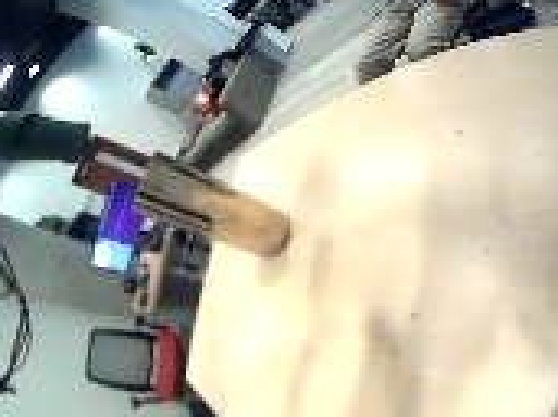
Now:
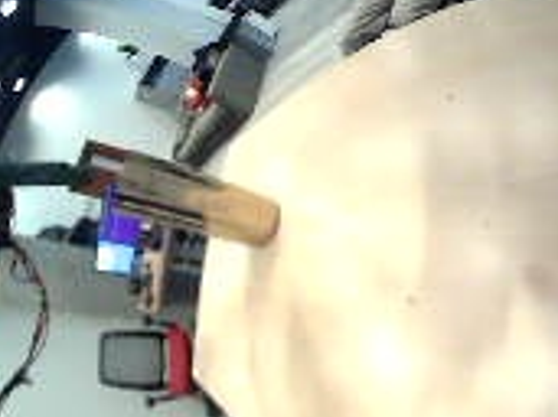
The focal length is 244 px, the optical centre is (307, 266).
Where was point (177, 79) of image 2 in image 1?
[189, 84]
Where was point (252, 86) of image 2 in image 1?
[263, 98]
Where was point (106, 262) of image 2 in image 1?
[102, 258]
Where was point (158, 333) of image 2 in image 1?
[147, 335]
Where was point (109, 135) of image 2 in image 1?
[117, 131]
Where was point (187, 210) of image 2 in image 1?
[199, 213]
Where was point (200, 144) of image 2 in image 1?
[206, 151]
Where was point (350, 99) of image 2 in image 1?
[364, 124]
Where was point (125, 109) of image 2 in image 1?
[135, 107]
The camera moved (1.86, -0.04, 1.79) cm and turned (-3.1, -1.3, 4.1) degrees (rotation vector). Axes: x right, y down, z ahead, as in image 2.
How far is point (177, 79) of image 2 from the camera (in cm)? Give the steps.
In image 1: (189, 84)
Lens distortion: too large to triangulate
Depth by eye ≈ 257.2 cm
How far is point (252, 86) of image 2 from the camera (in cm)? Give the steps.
In image 1: (263, 98)
Lens distortion: too large to triangulate
Depth by eye ≈ 227.6 cm
